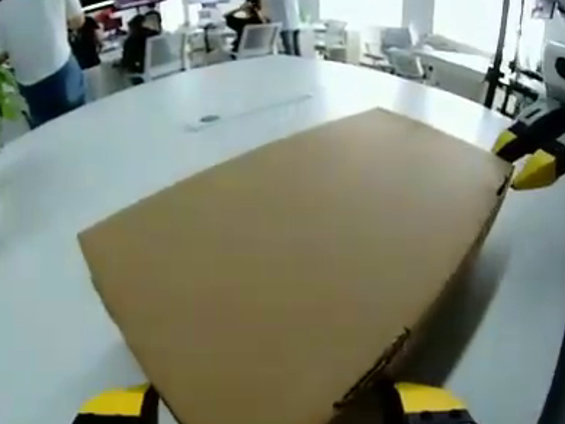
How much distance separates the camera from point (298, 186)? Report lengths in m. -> 0.172 meters
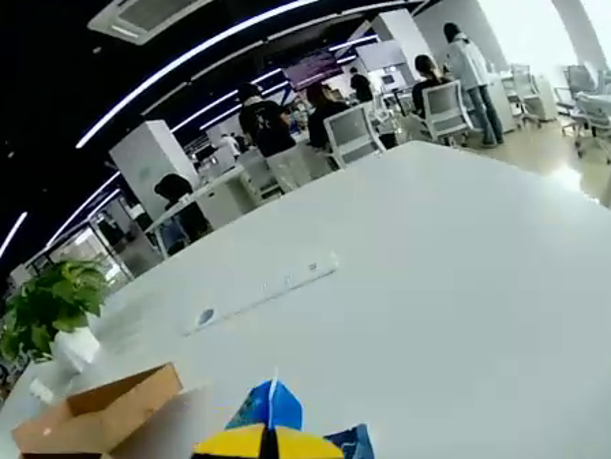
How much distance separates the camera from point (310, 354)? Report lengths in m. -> 0.300 meters
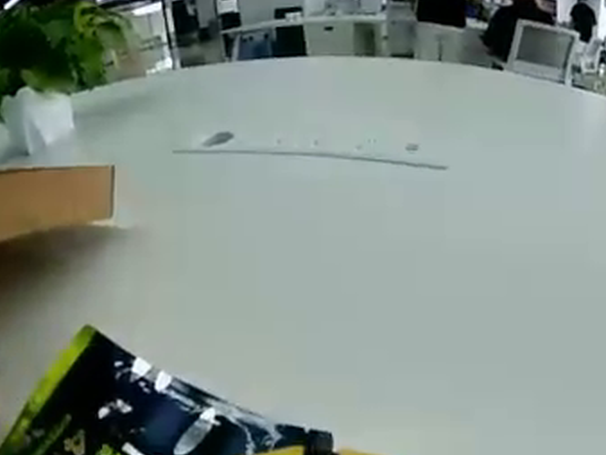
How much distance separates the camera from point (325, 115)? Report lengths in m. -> 0.459 meters
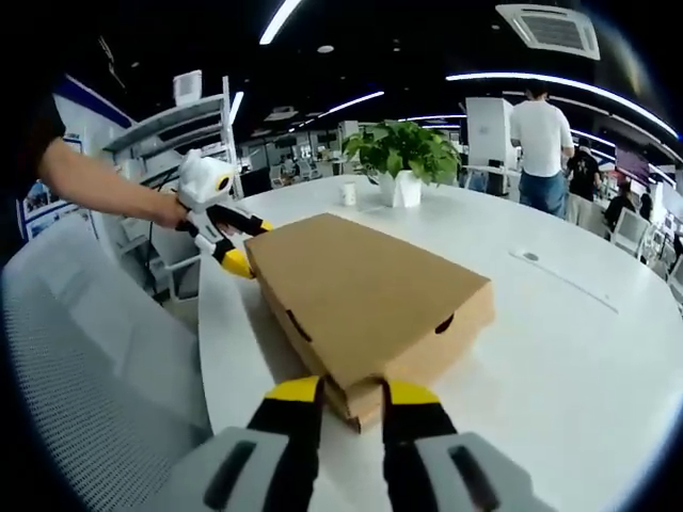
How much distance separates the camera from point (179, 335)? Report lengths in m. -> 0.237 meters
